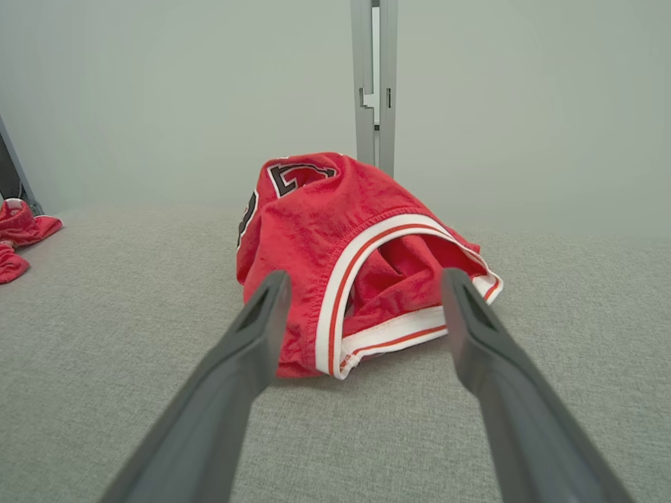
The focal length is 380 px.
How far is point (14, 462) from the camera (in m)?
0.223
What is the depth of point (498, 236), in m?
0.439
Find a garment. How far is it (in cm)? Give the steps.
Position in the image: (337, 227)
Edge pixels: (312, 154), (399, 349)
Apparent size = √((399 - 312)² + (349 - 154)²) = 214 px
Actual size ≈ 15.7 cm
Distance = focal length × actual size / apparent size = 380 × 15.7 / 214 = 27.9 cm
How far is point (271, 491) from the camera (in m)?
0.201
